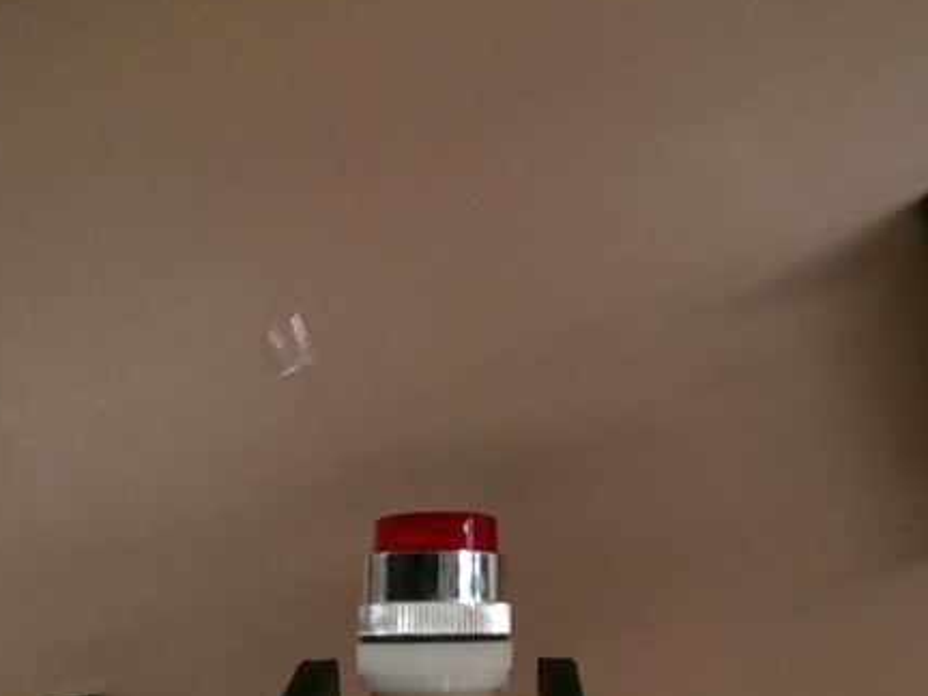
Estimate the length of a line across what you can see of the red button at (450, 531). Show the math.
Physical span ≈ 2.3 cm
Opposite edges: (376, 531), (495, 531)
Apparent span = 495 − 376 = 119 px
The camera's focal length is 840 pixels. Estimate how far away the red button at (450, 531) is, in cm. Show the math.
Distance from the camera = focal length × physical span / apparent span = 840 × 2.3 / 119 = 16.2 cm
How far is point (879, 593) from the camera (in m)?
0.442
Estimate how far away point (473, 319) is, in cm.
45.9
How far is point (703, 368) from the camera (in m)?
0.444
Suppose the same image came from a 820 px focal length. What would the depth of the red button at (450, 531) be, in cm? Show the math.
Distance from the camera = focal length × physical span / apparent span = 820 × 2.3 / 119 = 15.8 cm
